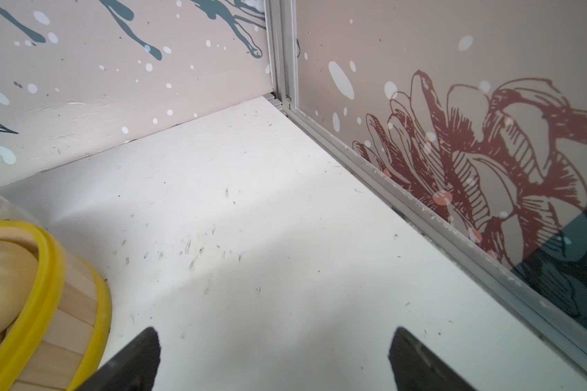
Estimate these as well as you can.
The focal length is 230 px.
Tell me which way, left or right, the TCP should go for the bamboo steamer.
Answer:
left
